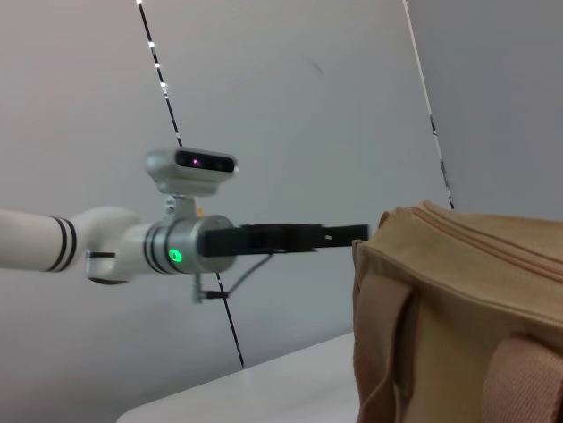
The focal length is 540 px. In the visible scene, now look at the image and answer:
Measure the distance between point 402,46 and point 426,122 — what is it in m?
0.13

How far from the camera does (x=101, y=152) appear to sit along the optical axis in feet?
2.60

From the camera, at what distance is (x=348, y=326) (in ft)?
2.89

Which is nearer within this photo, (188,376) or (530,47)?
(530,47)

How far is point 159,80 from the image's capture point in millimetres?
807

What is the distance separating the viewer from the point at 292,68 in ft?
2.78

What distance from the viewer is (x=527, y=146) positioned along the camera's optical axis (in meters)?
0.69

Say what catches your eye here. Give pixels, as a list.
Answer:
- bag [461,311]

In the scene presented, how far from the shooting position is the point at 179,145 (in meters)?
0.82

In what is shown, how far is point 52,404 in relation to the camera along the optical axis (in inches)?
31.66

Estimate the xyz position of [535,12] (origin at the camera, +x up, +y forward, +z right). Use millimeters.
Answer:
(230, 631, 295)

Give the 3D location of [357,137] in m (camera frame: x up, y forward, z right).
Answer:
(0.120, 0.871, 0.123)

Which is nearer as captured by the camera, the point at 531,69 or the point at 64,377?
the point at 531,69

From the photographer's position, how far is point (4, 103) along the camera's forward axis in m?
0.77

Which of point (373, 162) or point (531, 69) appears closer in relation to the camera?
point (531, 69)

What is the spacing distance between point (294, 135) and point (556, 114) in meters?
0.37

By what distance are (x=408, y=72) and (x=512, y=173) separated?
0.25 m

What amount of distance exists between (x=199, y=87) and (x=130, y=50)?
11.0 cm
